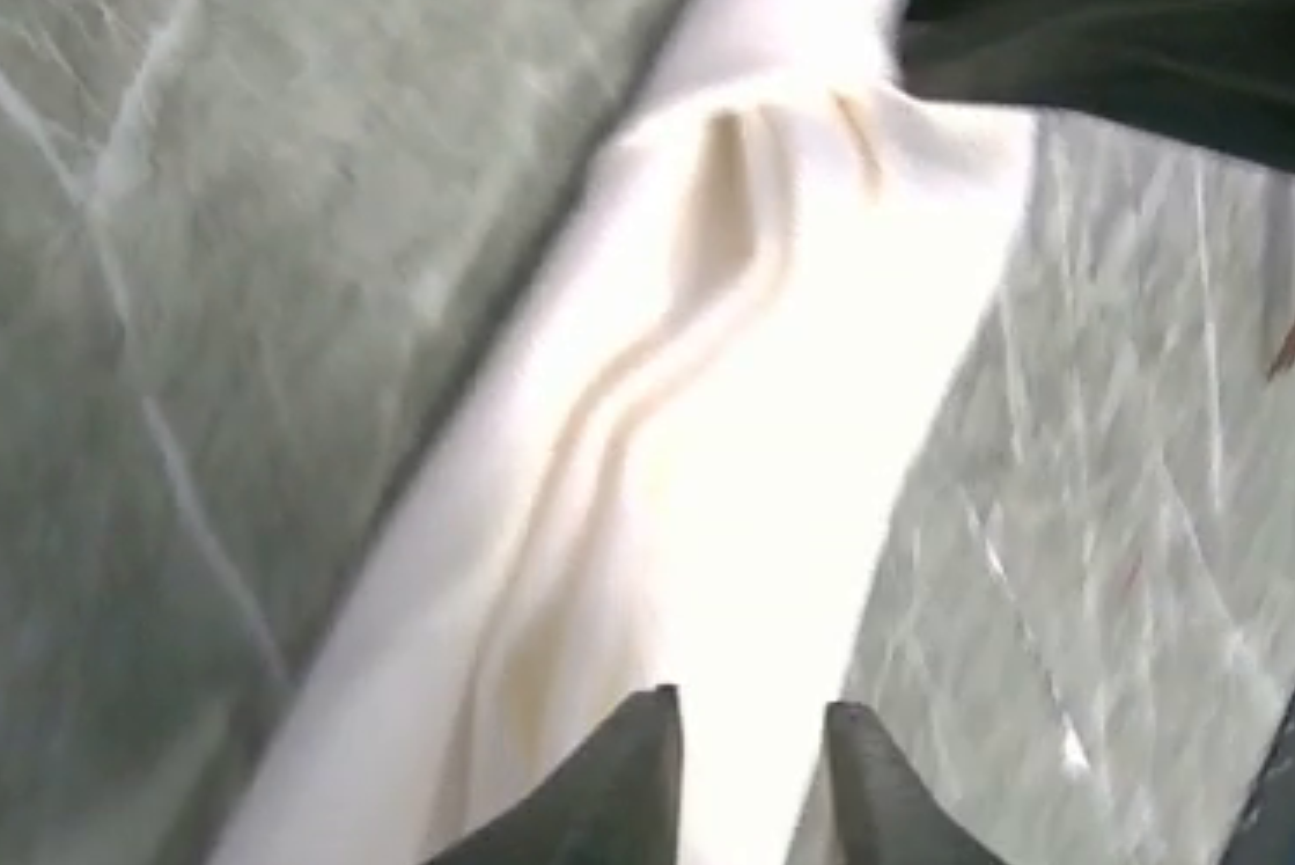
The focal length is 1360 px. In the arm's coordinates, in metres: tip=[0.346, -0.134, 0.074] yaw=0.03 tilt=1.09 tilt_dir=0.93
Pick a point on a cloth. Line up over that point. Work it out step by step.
Cloth: at (657, 491)
Spot straight below the gripper: (458, 669)
Offset right in the image ≈ 0.030 m
Offset up in the image ≈ 0.024 m
Image right, in the arm's axes = (cos(yaw), sin(yaw)) = (cos(0.03), sin(0.03)) = (1.000, 0.030)
Image up, in the arm's axes = (-sin(yaw), cos(yaw)) = (-0.030, 1.000)
Move = offset right × image right + offset up × image up = 0.030 × (1.000, 0.030) + 0.024 × (-0.030, 1.000) = (0.029, 0.025) m
Target = tip + move = (0.346, -0.134) + (0.029, 0.025) = (0.375, -0.109) m
Distance to move = √(0.029² + 0.025²) = 0.038 m
Lined up to begin with (within 0.02 m)? 0.038 ≥ 0.02, so no
